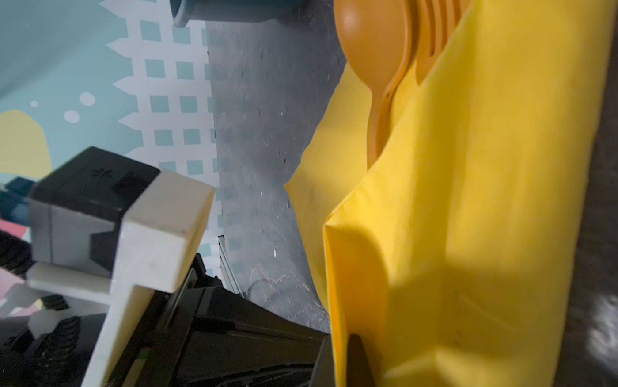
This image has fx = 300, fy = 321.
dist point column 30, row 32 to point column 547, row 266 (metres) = 0.714
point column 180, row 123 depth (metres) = 0.632
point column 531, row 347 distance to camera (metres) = 0.072
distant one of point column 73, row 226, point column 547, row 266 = point column 73, row 226
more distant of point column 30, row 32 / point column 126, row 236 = point column 30, row 32
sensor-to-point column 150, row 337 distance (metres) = 0.149
